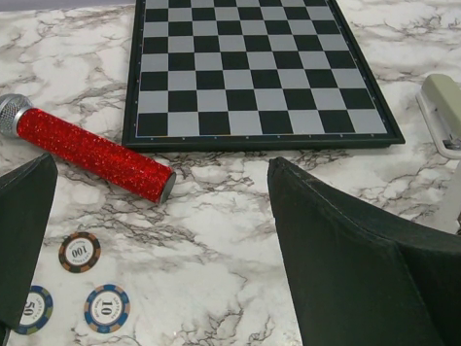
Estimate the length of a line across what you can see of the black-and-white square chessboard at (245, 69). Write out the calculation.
Real size ≈ 31.3 cm
Opposite edges: (129, 71), (369, 68)
Size in the image = √((369 - 129)² + (71 - 68)²) = 240 px
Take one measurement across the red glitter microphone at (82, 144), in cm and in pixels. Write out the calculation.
Real size ≈ 3.6 cm
Opposite edges: (73, 162), (89, 132)
Size in the image = √((89 - 73)² + (162 - 132)²) = 34 px
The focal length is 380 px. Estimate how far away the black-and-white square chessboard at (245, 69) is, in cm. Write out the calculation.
Distance from the camera = focal length · real size / size in the image = 380 · 31.3 / 240 = 49.6 cm
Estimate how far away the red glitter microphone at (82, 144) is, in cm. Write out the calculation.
Distance from the camera = focal length · real size / size in the image = 380 · 3.6 / 34 = 40.2 cm
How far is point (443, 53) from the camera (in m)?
0.546
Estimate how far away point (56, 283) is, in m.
0.348
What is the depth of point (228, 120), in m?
0.445
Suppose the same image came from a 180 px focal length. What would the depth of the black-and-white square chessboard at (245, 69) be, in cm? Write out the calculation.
Distance from the camera = focal length · real size / size in the image = 180 · 31.3 / 240 = 23.5 cm
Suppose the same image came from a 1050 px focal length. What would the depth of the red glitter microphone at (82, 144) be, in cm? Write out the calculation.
Distance from the camera = focal length · real size / size in the image = 1050 · 3.6 / 34 = 111.2 cm
